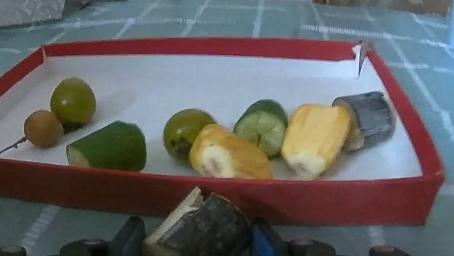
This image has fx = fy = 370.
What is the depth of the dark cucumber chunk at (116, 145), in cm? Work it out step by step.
Physical span ≈ 4.1 cm
Endpoints: (72, 142), (146, 147)
Span in pixels = √((146 - 72)² + (147 - 142)²) = 74 px
Distance = focal length × physical span / span in pixels = 370 × 4.1 / 74 = 20.5 cm
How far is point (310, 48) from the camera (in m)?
0.318
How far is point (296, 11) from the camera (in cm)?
55.2
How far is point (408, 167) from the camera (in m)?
0.200
